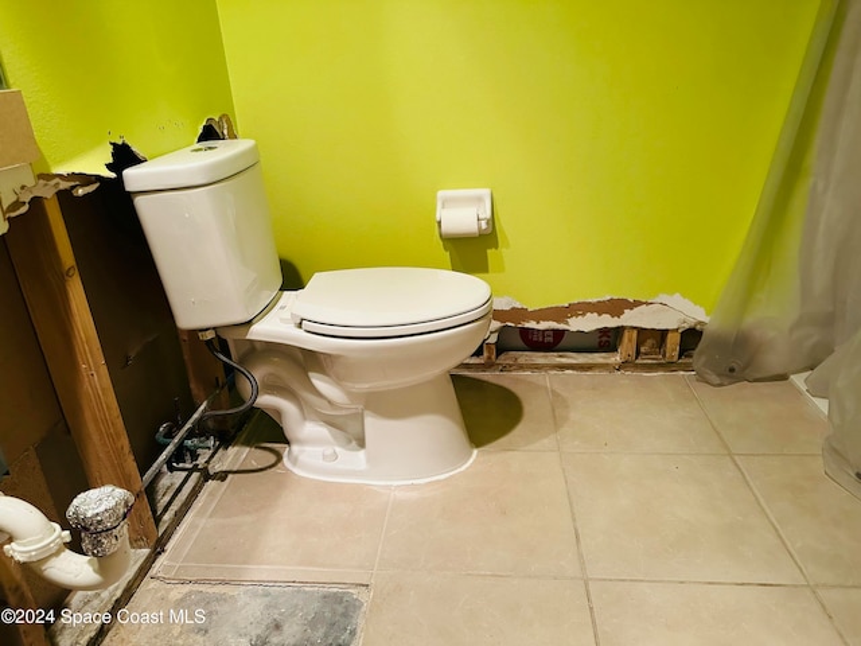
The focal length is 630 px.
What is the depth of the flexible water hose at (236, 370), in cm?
141.0
